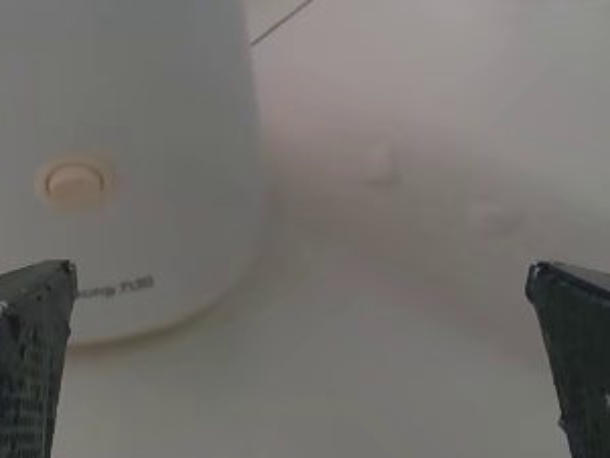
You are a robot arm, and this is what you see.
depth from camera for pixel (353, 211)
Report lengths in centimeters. Approx. 33.2cm
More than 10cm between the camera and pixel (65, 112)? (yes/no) Yes
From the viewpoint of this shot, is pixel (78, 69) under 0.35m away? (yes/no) Yes
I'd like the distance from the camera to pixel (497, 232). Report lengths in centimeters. Approx. 32.8cm
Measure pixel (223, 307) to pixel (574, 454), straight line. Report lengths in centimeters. Approx. 20.9cm
